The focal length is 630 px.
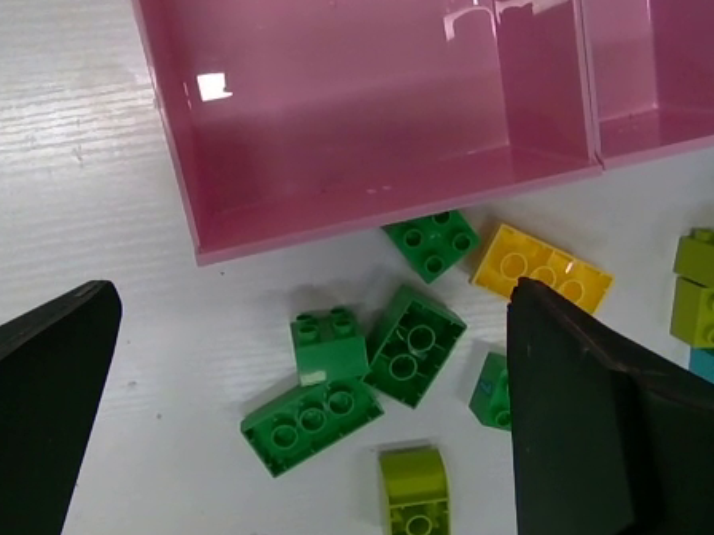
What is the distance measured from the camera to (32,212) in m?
0.269

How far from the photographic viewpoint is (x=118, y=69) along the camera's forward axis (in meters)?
0.259

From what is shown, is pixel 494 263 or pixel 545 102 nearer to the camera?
pixel 545 102

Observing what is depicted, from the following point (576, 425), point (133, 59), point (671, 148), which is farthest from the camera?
point (133, 59)

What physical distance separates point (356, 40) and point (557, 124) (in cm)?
9.3

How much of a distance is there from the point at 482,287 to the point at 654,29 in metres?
0.143

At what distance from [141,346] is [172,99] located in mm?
128

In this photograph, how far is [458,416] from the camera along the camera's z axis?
13.10 inches

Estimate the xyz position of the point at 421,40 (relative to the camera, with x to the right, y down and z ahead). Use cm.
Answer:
(2.9, -10.1, 27.6)

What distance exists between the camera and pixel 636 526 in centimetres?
8.2

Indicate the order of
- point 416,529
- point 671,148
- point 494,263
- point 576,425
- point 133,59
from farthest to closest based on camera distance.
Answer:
point 416,529, point 494,263, point 133,59, point 671,148, point 576,425

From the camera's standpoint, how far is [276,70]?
26.9cm

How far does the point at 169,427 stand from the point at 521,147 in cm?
21.4

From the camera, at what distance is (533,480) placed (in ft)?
0.422

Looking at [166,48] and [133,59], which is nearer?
[166,48]

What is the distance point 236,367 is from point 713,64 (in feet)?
0.814

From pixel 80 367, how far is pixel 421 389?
0.197 m

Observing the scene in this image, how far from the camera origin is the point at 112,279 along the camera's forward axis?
283mm

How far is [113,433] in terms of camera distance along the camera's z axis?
304 millimetres

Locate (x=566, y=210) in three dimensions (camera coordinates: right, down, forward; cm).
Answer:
(10.2, -2.8, 31.2)

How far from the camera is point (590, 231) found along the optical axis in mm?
317

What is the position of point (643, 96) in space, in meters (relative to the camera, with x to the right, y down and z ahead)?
(0.135, -0.081, 0.301)

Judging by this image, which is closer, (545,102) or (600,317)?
(545,102)
